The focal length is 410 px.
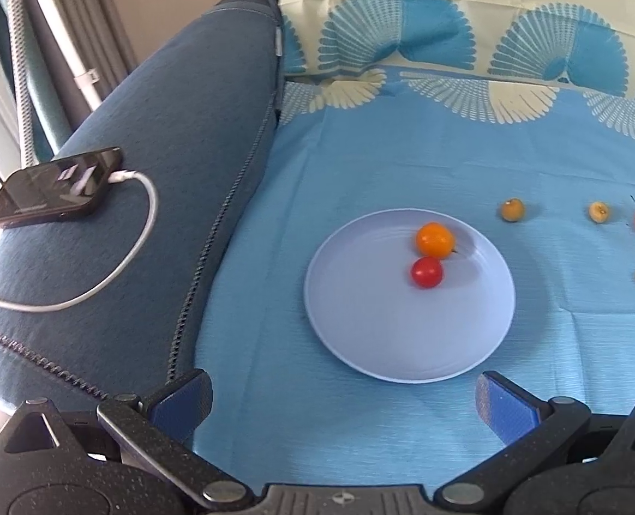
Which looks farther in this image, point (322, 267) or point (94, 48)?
point (94, 48)

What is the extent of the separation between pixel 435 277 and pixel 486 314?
0.059m

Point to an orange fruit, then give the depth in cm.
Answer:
(435, 240), 38.4 cm

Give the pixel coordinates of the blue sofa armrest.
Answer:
(151,174)

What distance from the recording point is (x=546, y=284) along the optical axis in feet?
1.188

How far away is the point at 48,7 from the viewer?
19.76 inches

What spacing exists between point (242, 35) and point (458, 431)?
1.888 ft

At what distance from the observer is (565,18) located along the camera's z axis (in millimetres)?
480

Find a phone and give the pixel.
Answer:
(53, 187)

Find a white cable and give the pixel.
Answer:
[123, 265]

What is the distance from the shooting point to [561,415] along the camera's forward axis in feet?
0.256

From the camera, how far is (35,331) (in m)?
0.231

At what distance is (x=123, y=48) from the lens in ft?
2.748

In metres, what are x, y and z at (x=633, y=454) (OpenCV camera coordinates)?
(0.062, 0.039, 0.055)

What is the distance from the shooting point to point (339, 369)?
1.113 feet

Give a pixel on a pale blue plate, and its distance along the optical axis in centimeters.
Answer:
(385, 343), 34.5 centimeters

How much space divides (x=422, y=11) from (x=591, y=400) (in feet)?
1.883

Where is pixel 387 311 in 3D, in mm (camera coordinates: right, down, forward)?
(64, 50, 366)

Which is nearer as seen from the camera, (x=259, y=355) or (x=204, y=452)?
(x=204, y=452)

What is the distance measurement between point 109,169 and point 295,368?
0.232m

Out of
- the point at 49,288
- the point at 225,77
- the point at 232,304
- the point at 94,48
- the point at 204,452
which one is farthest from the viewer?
the point at 94,48

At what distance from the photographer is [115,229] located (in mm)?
292
